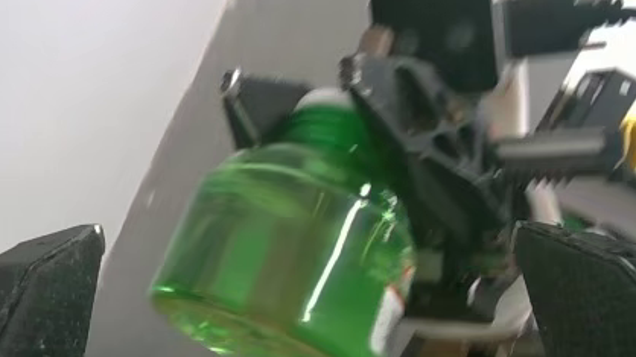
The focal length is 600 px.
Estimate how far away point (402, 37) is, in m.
0.206
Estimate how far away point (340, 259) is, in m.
0.132
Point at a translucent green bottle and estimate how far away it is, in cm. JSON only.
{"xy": [286, 272], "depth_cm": 12.8}
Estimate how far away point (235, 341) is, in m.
0.140
